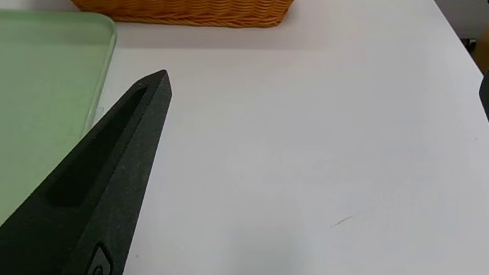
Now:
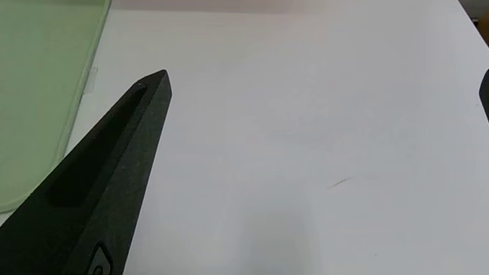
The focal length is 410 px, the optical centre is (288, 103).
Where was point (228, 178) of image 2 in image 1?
[232, 219]
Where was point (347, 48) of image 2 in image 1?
[347, 83]
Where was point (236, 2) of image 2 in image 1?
[237, 38]
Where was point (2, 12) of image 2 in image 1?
[10, 53]
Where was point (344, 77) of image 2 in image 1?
[345, 113]
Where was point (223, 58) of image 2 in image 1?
[226, 95]
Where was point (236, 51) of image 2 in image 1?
[238, 88]
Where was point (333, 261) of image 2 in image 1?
out of view
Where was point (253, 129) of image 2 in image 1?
[256, 167]
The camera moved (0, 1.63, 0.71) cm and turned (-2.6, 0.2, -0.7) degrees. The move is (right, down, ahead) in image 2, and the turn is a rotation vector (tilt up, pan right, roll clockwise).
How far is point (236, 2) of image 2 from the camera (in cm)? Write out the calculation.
Match in image 1: (237, 38)
Lens distortion: small
Without the rotation = (237, 38) rotated by (2.6, -0.2, 0.7) degrees = (236, 18)
Disparity in y = 18 - 2 = 16 px
Pixels from centre = 18 - 103 = -85 px
Depth = (focal length · move down - pixels from centre · move ahead) / disparity = (410 · 1.63 - (-85) · 0.71) / 16 = (668.3 - (-60.35)) / 16 = 728.65 / 16 = 45.5 cm
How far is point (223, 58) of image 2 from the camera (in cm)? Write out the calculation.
Match in image 1: (226, 95)
Lens distortion: small
Without the rotation = (226, 95) rotated by (2.6, -0.2, 0.7) degrees = (225, 76)
Disparity in y = 76 - 58 = 18 px
Pixels from centre = 76 - 103 = -27 px
Depth = (focal length · move down - pixels from centre · move ahead) / disparity = (410 · 1.63 - (-27) · 0.71) / 18 = (668.3 - (-19.17)) / 18 = 687.47 / 18 = 38.2 cm
